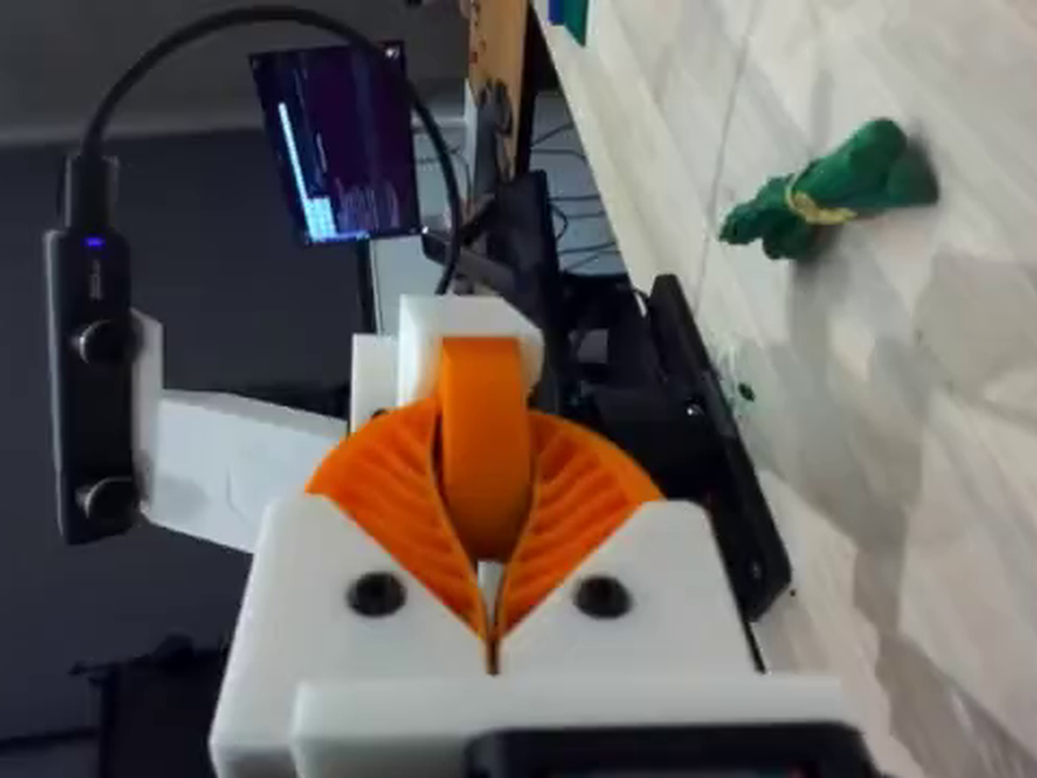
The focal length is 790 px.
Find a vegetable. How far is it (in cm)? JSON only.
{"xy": [830, 193], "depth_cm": 26.1}
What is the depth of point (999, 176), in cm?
22.4
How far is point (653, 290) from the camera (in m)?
0.510
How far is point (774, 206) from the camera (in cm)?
30.4
